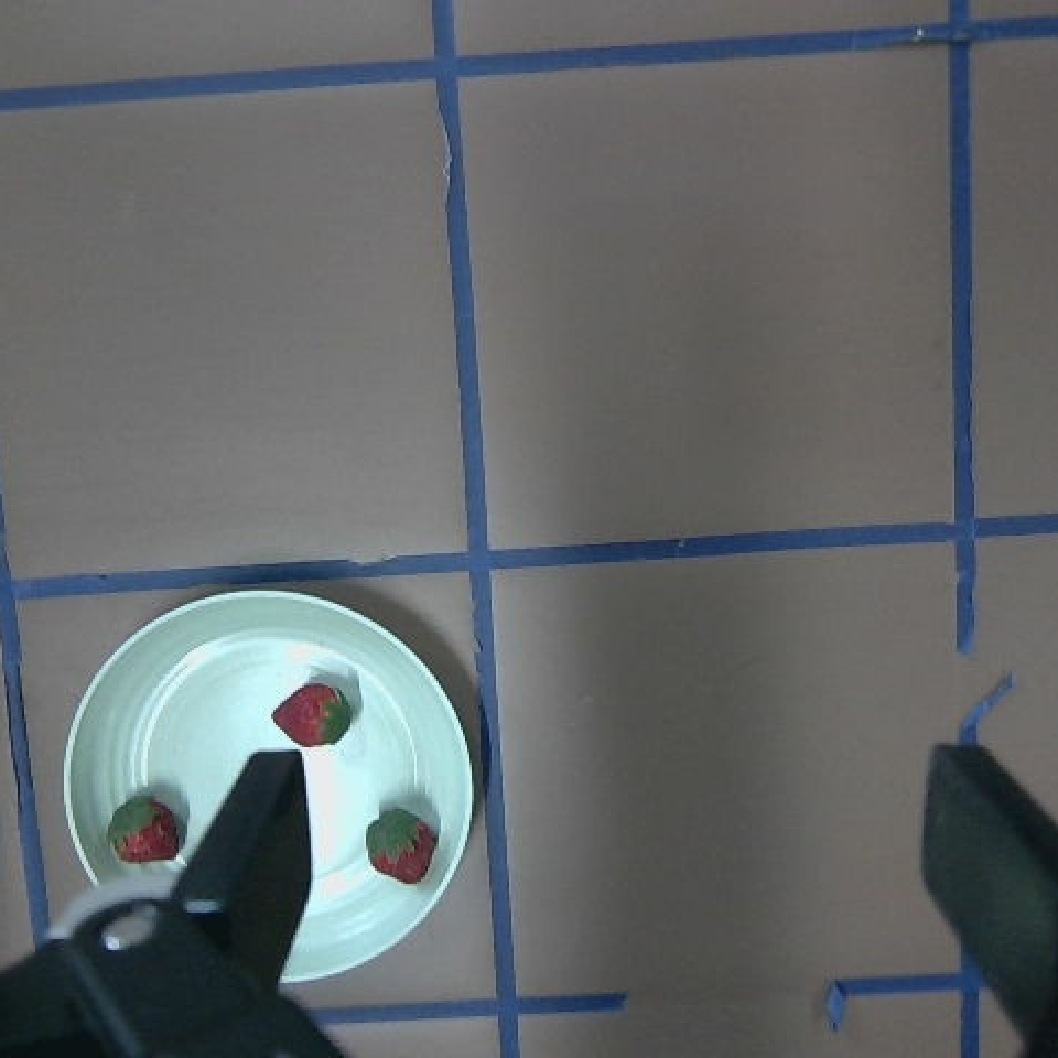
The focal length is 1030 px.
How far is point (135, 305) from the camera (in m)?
0.500
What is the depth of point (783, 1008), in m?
0.532
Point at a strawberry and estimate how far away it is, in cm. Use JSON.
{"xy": [402, 843], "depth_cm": 49.1}
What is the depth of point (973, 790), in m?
0.129
